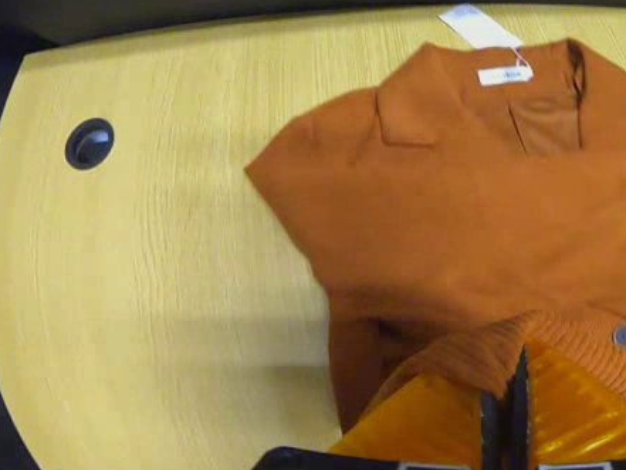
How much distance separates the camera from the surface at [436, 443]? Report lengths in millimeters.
87
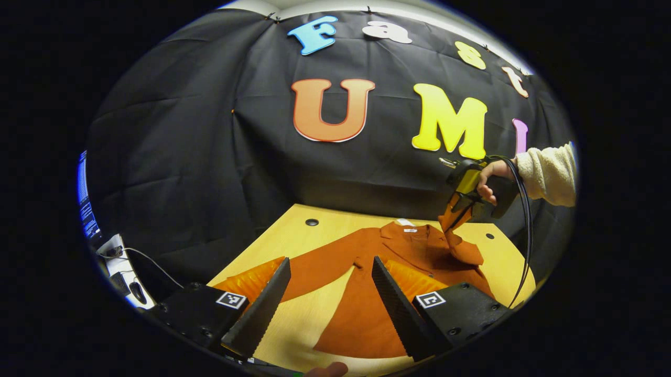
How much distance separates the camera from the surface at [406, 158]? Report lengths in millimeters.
549
